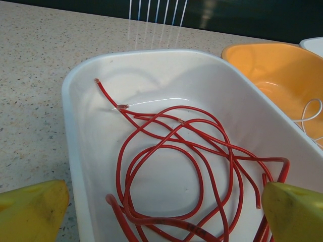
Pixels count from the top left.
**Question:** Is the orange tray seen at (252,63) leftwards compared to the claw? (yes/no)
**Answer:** No

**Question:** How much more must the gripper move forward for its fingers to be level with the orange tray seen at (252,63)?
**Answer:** 21.9 centimeters

